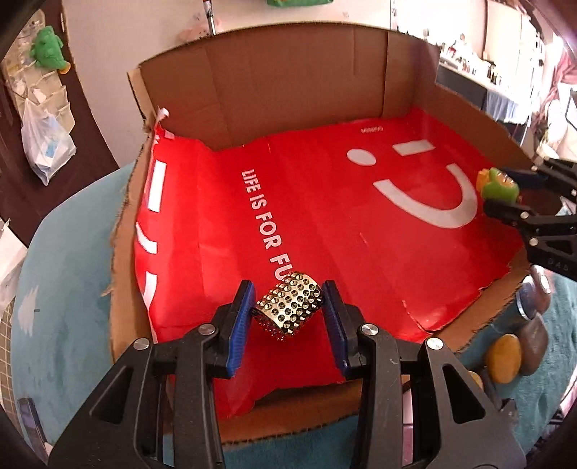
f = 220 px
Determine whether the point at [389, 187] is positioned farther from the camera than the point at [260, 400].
yes
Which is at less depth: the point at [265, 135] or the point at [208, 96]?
point at [208, 96]
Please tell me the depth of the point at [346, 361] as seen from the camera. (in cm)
6.3
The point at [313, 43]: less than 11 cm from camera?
no
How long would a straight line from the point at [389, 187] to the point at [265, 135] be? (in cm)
15.2
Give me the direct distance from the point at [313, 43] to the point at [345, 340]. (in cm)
25.6
